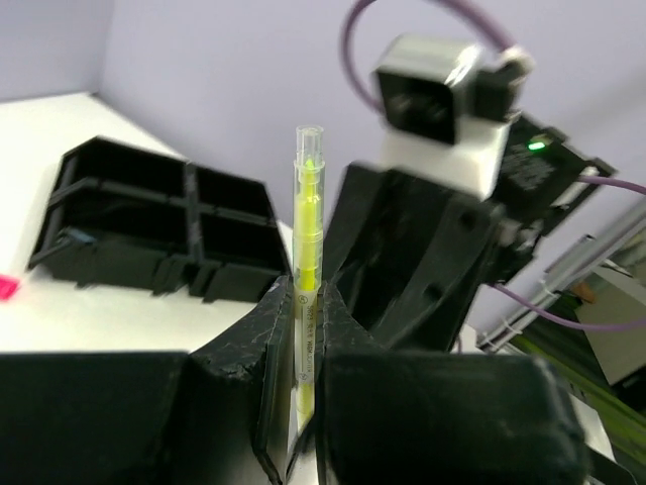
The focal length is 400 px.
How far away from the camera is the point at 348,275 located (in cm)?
18.3

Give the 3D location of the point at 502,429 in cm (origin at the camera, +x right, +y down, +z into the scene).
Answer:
(1.4, 1.4, 3.0)

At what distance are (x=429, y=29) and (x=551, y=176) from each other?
52.1 centimetres

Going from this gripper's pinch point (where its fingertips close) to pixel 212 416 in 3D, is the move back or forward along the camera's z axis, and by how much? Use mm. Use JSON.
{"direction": "back", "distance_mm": 107}

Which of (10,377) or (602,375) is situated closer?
(10,377)

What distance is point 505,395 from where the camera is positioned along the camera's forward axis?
0.032 metres

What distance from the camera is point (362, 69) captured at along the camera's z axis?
69.2 cm

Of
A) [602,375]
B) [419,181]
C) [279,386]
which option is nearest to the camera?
[279,386]

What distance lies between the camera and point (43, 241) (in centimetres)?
47.0

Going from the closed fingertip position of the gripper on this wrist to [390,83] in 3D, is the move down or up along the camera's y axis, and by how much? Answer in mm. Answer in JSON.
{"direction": "up", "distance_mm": 88}

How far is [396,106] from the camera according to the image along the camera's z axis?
18.2 centimetres

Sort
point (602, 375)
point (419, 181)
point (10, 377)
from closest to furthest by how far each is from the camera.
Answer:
1. point (10, 377)
2. point (419, 181)
3. point (602, 375)

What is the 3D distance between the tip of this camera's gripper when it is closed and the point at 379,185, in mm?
66

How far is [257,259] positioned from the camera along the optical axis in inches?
27.18

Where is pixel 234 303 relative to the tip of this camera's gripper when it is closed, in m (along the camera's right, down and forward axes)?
(-0.126, 0.069, 0.445)

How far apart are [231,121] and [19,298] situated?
1.648 ft

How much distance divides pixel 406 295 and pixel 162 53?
0.815 m

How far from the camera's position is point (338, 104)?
0.730 meters

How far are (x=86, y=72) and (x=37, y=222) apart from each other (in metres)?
0.435

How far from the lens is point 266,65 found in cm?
73.5

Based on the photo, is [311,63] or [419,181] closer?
[419,181]

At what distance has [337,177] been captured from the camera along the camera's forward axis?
2.602 ft

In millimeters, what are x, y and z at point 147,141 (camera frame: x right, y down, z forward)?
(-355, -211, 799)

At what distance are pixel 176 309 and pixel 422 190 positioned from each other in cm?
44.2

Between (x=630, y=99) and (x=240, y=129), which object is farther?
(x=240, y=129)

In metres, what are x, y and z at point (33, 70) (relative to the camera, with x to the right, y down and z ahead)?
(-0.512, -0.311, 0.694)

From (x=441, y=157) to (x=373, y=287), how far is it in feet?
0.236
